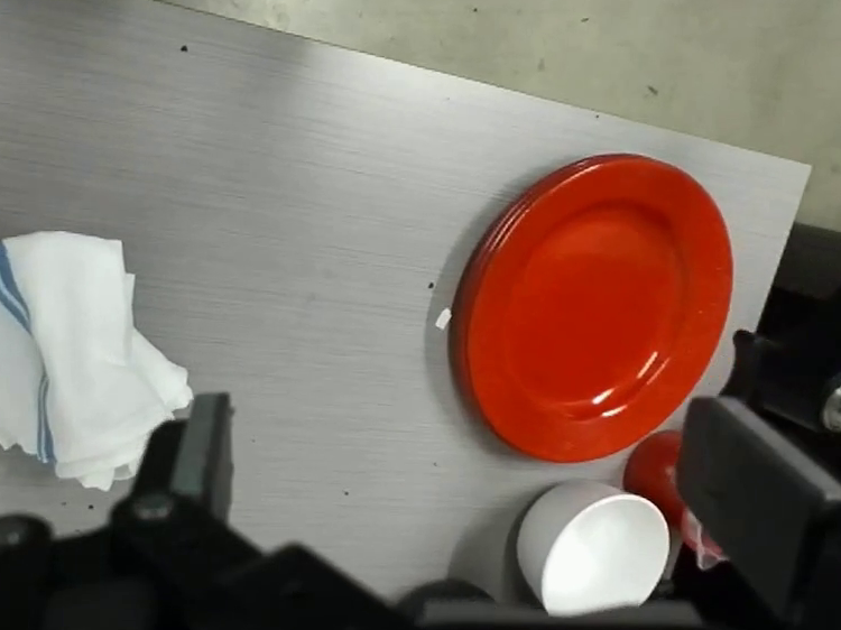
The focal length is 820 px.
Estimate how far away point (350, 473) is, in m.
0.586
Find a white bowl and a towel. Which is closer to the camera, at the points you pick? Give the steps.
White bowl: at (593, 536), depth ≈ 63.0 cm
Towel: at (10, 321), depth ≈ 43.1 cm
Compare the depths: 43.1 < 63.0
Closer to the camera: towel
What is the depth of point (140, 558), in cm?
10.6
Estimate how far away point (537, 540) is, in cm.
62.3
